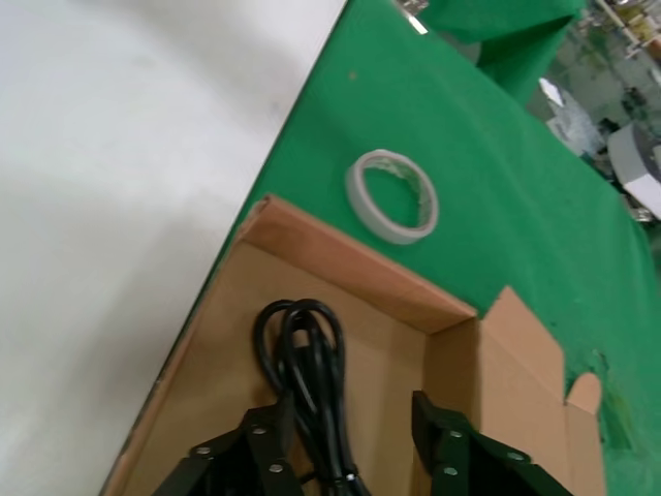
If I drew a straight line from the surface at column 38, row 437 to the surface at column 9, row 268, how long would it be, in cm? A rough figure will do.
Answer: Looks like 8cm.
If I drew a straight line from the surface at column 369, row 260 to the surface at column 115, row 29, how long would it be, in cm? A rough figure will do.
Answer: Looks like 25cm.
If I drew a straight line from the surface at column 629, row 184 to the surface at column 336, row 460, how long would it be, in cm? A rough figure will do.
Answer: Looks like 311cm.
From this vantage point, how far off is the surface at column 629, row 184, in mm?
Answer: Close to 2599mm.
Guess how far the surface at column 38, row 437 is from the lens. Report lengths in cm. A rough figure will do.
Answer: Depth: 18cm.
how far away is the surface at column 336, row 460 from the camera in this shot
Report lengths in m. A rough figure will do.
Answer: Somewhere near 0.21m.
